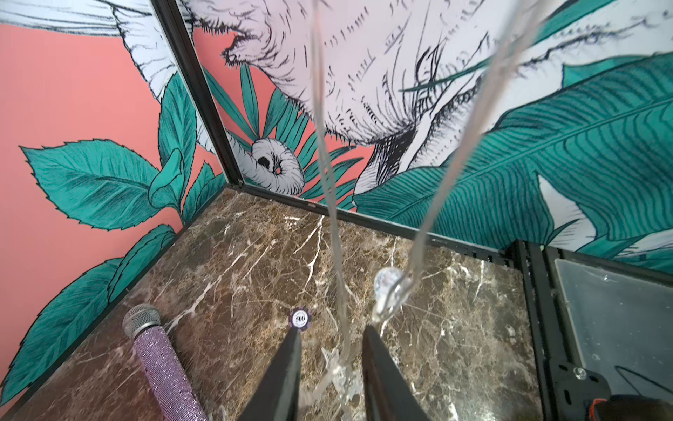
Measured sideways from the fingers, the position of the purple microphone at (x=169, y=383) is 226 mm left.
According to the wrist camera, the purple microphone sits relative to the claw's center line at 272 mm down.
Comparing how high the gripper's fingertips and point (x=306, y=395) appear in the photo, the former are higher.
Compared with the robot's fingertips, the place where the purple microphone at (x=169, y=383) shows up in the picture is lower.
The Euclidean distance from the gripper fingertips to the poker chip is 352 mm.
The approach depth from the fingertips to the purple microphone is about 127 mm.
